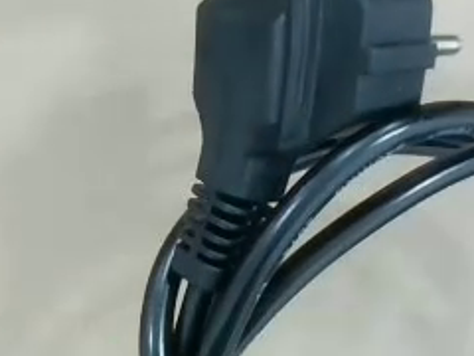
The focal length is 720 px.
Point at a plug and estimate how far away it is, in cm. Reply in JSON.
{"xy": [315, 48], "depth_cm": 10.9}
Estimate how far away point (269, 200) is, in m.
0.120
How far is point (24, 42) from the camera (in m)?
0.189
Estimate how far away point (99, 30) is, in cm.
19.1
